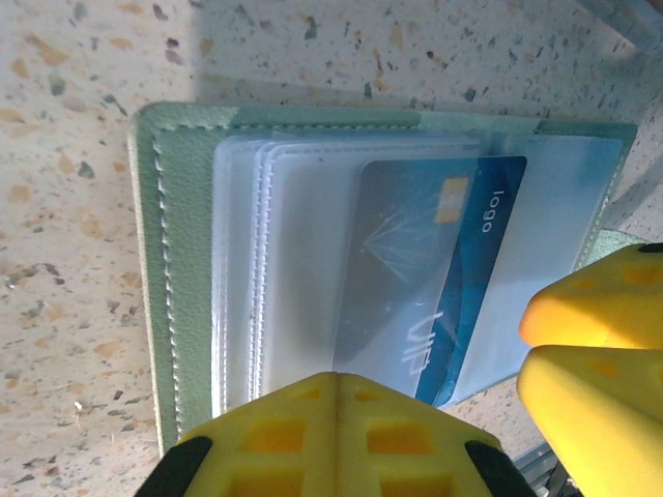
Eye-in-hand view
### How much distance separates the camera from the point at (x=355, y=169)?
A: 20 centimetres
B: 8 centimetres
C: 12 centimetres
B

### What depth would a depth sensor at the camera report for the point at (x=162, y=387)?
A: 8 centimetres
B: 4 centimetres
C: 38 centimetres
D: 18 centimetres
A

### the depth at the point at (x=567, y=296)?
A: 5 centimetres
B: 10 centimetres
B

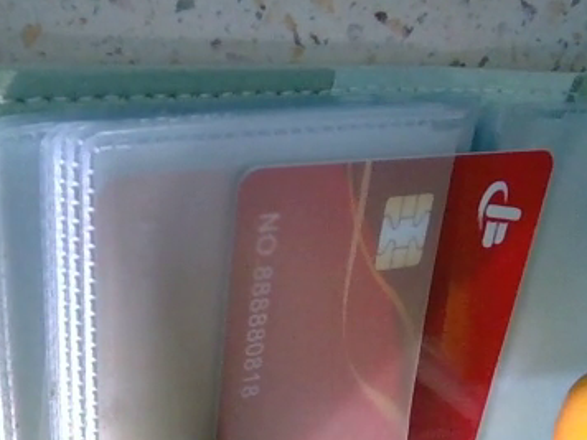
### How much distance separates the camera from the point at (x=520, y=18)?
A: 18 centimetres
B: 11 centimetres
B

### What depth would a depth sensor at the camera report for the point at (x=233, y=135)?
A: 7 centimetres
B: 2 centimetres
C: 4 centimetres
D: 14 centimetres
A

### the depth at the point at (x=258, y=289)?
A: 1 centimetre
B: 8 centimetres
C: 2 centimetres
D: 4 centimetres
B

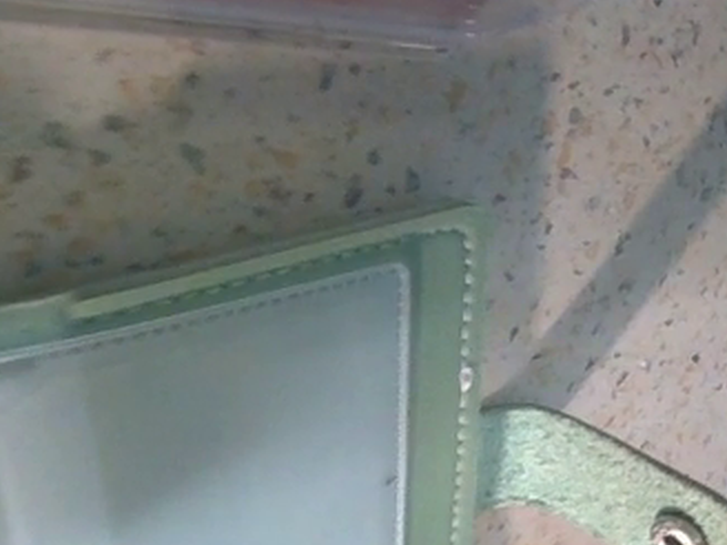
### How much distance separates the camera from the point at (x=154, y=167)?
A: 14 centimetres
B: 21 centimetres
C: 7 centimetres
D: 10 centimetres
D

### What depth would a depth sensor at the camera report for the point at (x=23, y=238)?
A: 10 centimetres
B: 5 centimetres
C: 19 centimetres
A

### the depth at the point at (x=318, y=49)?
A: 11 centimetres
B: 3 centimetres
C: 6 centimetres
A

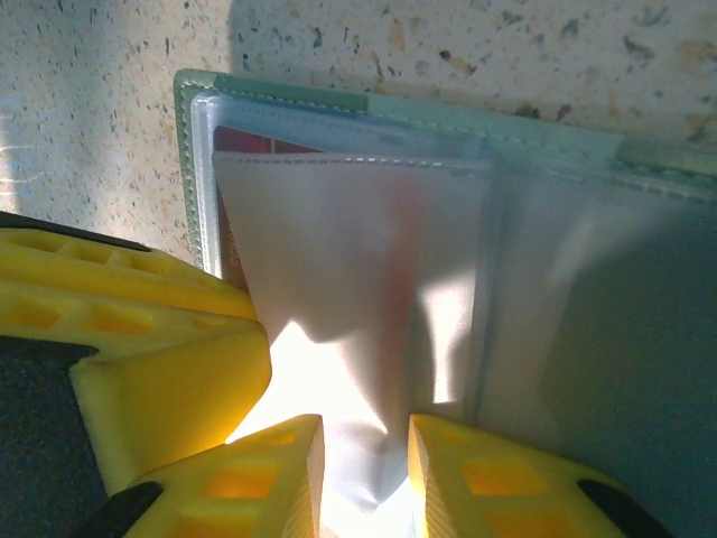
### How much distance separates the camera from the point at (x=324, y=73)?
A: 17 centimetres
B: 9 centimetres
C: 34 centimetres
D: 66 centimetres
B

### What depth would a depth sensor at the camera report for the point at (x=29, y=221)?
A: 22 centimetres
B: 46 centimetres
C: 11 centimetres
C

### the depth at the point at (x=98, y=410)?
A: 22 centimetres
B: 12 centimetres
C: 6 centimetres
C

